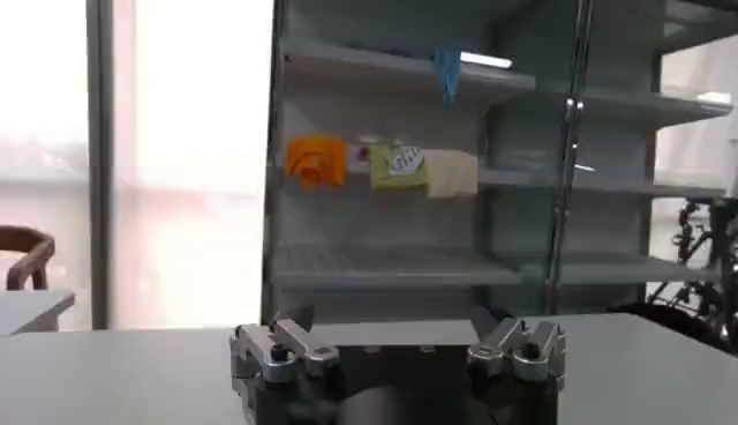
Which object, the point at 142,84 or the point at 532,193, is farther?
the point at 142,84

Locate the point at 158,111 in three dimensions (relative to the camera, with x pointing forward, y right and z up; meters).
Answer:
(1.600, -0.882, 0.430)

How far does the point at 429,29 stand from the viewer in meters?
1.61

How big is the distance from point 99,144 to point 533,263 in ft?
5.83

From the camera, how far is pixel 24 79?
149.5cm

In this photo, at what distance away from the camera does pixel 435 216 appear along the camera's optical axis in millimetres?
1677

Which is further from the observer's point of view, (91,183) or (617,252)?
(617,252)

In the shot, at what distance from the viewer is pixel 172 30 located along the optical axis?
5.158 ft

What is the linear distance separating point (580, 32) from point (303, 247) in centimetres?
124.4

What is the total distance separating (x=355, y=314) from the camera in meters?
1.60

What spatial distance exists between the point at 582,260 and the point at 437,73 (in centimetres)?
108.5

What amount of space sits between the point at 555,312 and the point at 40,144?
6.810 feet

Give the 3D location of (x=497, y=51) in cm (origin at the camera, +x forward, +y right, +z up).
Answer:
(168.1, 58.1, 71.7)

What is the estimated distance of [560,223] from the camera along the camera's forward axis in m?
1.26

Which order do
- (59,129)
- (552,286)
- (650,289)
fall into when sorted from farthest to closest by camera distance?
(650,289) → (59,129) → (552,286)

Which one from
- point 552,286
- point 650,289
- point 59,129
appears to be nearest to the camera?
point 552,286

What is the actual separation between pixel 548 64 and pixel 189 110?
1434 mm

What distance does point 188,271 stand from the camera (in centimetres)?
169.3

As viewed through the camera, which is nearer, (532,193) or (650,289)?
(532,193)

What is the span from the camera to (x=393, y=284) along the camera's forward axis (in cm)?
123.8

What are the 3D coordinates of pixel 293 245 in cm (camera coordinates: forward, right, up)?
(150.9, -29.1, -12.8)

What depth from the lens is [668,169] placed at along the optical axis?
1.74 metres

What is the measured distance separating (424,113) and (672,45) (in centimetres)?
94.2
